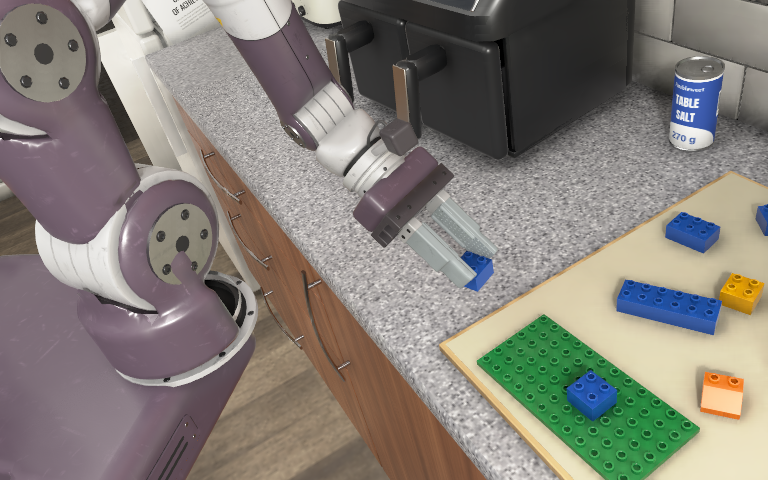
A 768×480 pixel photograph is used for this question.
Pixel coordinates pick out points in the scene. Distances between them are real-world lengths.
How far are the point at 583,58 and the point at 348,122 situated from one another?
0.464 m

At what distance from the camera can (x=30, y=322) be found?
61.3 centimetres

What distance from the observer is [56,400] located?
0.526 m

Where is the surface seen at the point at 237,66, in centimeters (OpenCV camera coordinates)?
(-33.4, -39.6, 148.4)

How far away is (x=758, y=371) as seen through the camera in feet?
2.002

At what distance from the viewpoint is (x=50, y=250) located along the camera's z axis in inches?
18.51

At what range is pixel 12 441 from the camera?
19.75 inches

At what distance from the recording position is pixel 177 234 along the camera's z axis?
1.539 feet

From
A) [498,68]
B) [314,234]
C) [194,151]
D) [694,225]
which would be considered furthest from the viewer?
[194,151]

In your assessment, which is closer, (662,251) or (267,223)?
(662,251)

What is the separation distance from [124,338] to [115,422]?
6.9 cm

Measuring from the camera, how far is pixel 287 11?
22.25 inches

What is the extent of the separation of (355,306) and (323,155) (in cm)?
22.6

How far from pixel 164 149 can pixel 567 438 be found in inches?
89.15

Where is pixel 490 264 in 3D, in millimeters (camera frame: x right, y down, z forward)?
(110, 25, 669)

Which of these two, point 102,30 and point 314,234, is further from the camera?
point 102,30

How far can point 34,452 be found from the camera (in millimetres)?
489

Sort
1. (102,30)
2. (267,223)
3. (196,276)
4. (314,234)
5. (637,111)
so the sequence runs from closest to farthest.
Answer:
(196,276) < (314,234) < (637,111) < (267,223) < (102,30)

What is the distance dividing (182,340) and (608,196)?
0.604 meters

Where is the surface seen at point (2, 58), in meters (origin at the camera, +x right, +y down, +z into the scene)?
(-0.204, -0.097, 0.349)

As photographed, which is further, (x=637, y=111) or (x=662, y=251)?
(x=637, y=111)

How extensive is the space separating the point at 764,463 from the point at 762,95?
21.66 inches

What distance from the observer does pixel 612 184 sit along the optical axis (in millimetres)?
887
